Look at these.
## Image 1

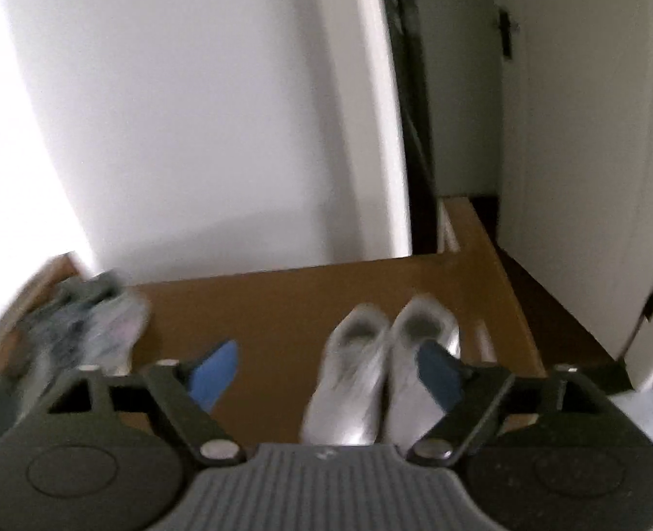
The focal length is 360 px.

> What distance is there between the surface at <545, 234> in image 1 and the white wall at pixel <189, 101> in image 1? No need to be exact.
135cm
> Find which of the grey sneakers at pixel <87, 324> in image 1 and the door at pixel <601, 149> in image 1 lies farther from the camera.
The door
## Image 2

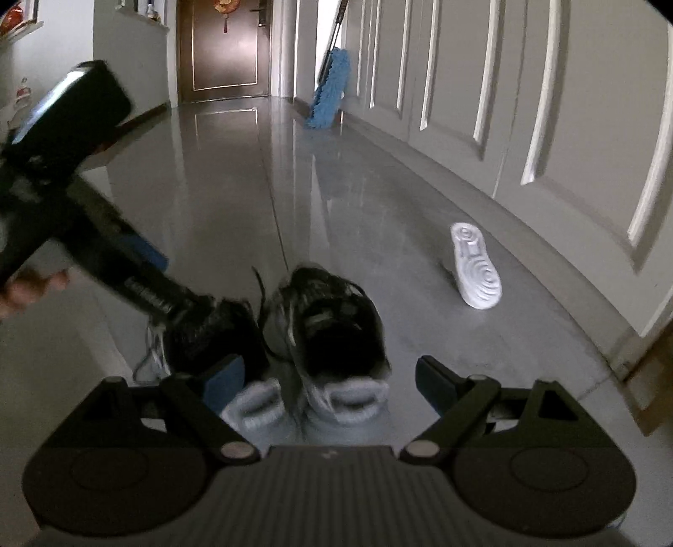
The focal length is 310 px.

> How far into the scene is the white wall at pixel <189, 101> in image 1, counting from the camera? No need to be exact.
50cm
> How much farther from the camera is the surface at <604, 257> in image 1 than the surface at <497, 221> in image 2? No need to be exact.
41cm
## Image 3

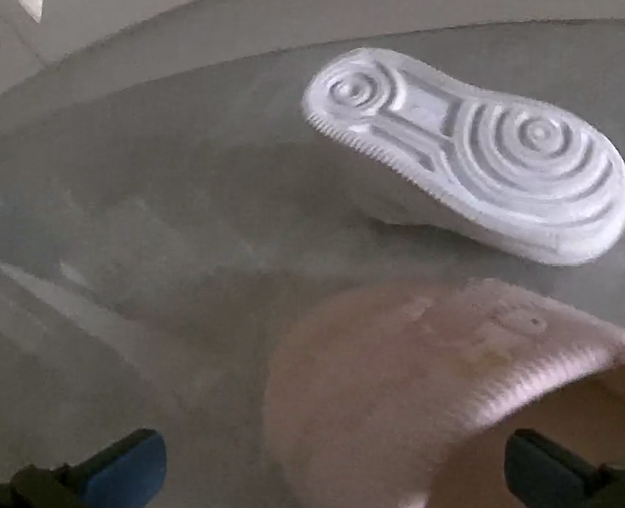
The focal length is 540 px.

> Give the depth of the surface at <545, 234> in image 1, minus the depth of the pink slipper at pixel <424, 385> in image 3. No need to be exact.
114cm
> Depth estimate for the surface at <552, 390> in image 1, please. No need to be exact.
7cm
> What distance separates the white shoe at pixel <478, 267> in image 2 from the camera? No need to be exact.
42cm
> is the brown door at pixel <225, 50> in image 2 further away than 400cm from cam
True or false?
False
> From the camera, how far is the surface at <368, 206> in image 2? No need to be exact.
65cm
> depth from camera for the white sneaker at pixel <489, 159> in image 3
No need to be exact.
19cm
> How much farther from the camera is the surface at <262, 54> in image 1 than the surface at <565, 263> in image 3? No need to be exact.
26cm
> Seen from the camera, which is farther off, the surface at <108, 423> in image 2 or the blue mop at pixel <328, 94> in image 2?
The blue mop at pixel <328, 94> in image 2
